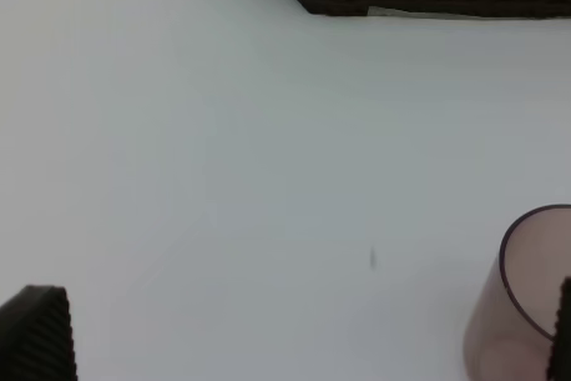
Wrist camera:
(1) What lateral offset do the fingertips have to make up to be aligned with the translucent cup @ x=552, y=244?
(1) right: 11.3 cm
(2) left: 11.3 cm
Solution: (1) right: 11.3 cm
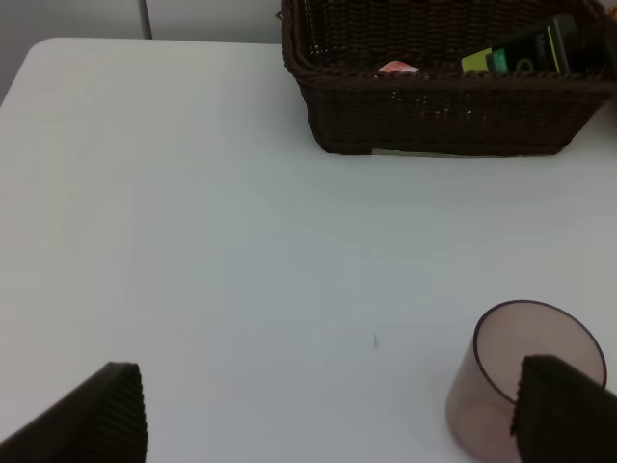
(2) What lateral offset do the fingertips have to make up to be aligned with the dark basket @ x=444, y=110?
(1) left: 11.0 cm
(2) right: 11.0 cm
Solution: (2) right: 11.0 cm
